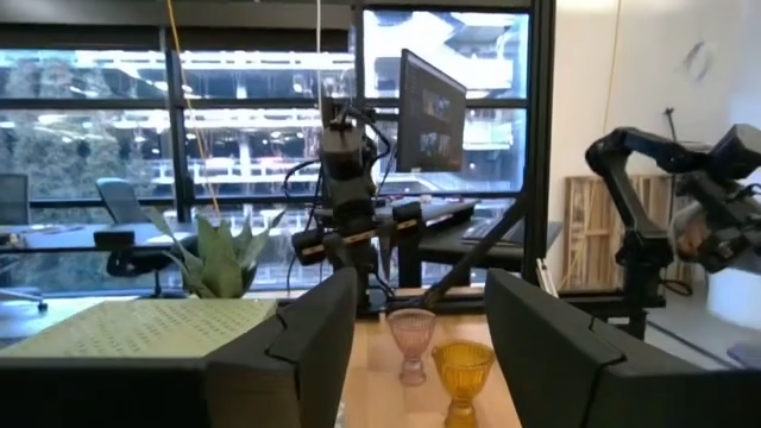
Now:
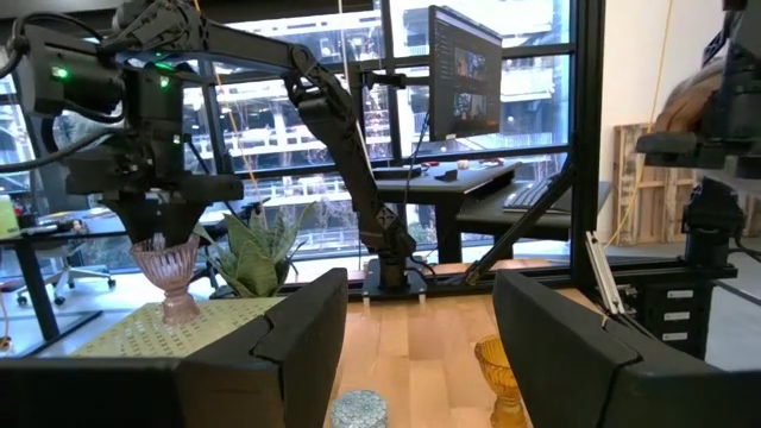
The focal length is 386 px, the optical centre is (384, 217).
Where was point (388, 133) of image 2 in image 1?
hidden
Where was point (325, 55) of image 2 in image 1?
[297, 90]
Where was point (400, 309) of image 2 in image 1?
[360, 326]
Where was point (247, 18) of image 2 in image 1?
[221, 48]
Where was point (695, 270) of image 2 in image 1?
[630, 299]
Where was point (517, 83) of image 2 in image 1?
[479, 133]
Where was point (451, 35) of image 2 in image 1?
[420, 77]
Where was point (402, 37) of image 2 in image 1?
[373, 81]
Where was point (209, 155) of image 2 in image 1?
[169, 180]
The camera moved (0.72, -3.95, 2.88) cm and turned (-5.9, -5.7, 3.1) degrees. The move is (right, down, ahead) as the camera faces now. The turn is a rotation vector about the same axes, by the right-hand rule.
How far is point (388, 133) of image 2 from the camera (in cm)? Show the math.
In image 1: hidden, so can't triangulate
Depth by eye ≈ 309.7 cm
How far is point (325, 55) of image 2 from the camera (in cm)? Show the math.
In image 1: (297, 90)
Lens distortion: small
With the camera's turn undone = (297, 90) rotated by (5.9, 5.7, -3.1) degrees = (326, 51)
Shift in y = 51 - 55 = -4 px, too small to triangulate
Depth by eye ≈ 309.4 cm
